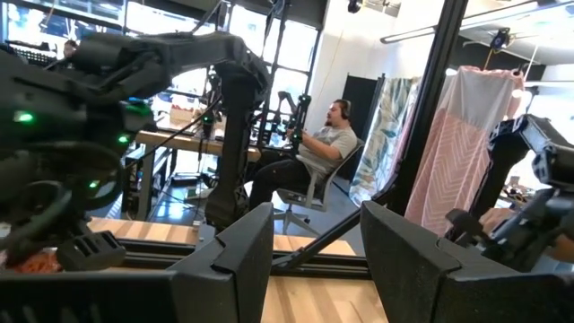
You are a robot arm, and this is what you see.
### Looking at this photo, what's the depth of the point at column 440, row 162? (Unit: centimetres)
approx. 254.9 centimetres

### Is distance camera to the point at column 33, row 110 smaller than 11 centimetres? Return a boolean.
false

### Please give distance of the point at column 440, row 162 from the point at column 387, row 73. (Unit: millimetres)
approx. 2513 millimetres

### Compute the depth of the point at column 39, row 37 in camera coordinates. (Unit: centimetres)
approx. 337.4 centimetres

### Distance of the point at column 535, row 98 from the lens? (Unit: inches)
approx. 174.4 inches

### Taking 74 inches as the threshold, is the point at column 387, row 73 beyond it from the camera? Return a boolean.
true

